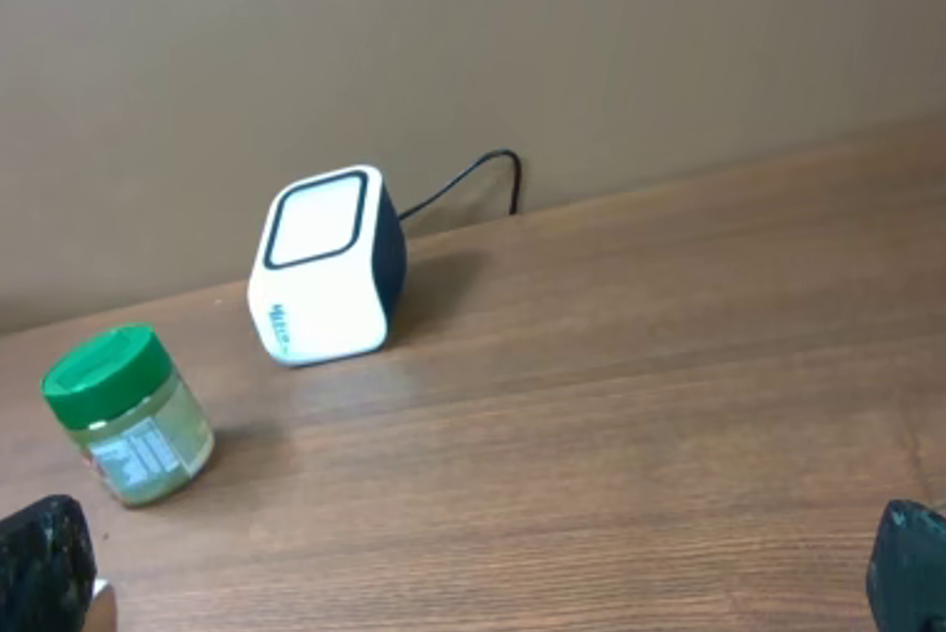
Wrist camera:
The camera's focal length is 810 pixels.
(1) Guess how far the white barcode scanner near <325, 268> is from the lens. Measure in centimeters. Leave out the unit.
Solution: 51
(2) Guess how far the green-lidded jar near <131, 415> is from the lens. Measure in centimeters. Leave out the unit.
Solution: 43
(3) If you measured the green-lidded jar near <131, 415> with a tape, what would you get along its longest side, in centimeters? Leave out the unit.
Solution: 10
(4) What would you say the width of the green-lidded jar near <131, 415> is, in centimeters? Leave out the unit.
Solution: 7
